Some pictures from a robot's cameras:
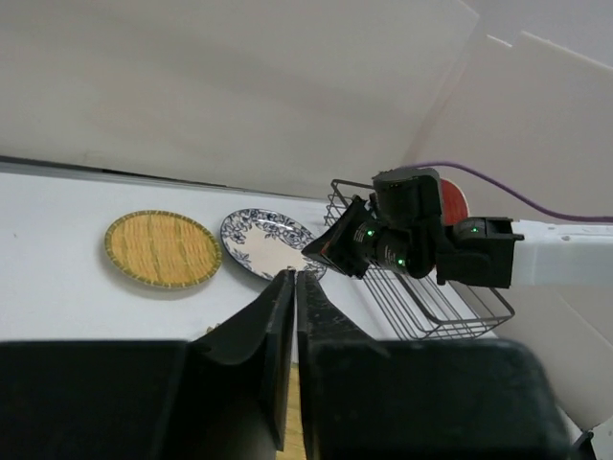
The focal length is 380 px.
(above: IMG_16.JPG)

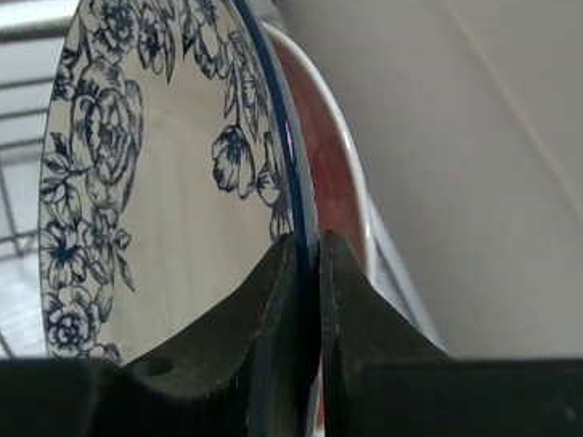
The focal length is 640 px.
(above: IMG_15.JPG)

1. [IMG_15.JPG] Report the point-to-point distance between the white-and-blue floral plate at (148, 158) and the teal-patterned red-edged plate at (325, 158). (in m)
approx. 0.066m
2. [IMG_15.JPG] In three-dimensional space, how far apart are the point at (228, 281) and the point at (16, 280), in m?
approx. 0.261m
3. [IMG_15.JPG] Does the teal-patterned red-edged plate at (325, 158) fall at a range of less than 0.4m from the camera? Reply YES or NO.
YES
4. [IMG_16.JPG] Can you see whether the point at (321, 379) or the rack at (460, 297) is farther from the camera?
the rack at (460, 297)
